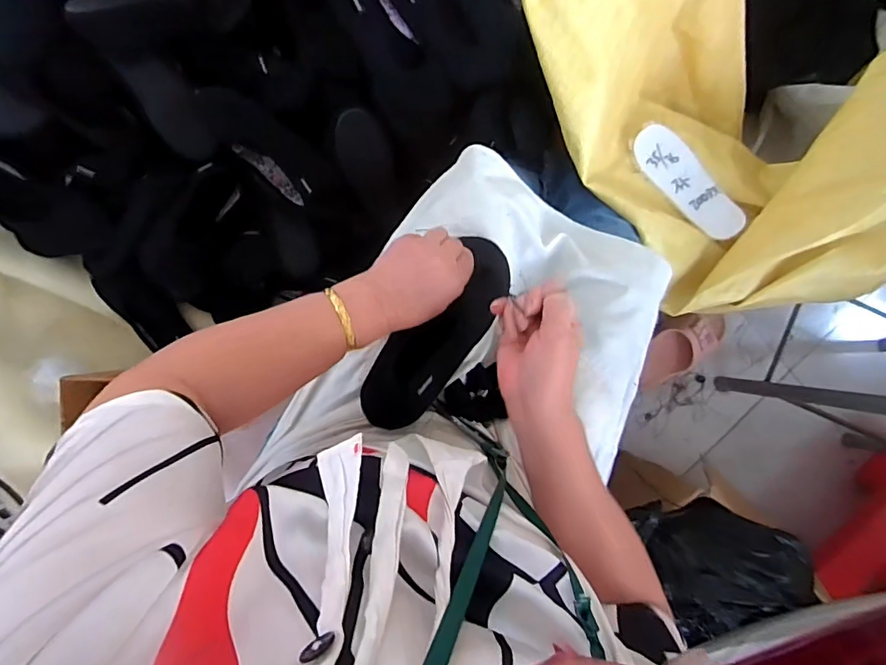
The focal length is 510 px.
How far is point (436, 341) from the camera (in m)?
0.484
